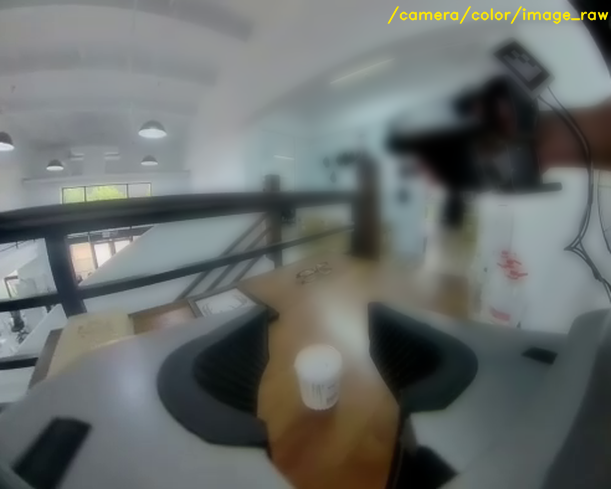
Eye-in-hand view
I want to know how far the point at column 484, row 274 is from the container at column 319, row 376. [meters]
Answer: 2.41 m
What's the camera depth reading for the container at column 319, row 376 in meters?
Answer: 0.20 m
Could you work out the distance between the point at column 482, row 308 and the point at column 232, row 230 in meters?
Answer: 2.64 m
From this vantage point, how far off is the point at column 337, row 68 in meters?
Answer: 1.21 m
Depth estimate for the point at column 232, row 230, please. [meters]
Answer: 2.12 m
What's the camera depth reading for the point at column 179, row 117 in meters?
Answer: 3.83 m
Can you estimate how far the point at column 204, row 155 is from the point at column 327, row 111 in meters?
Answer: 3.24 m
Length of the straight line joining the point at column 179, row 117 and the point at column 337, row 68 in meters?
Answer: 4.89 m
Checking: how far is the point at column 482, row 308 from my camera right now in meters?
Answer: 1.23 m
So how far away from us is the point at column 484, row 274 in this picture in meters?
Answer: 1.59 m
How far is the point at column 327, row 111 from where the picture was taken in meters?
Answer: 3.46 m
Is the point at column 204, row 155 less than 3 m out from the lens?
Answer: no
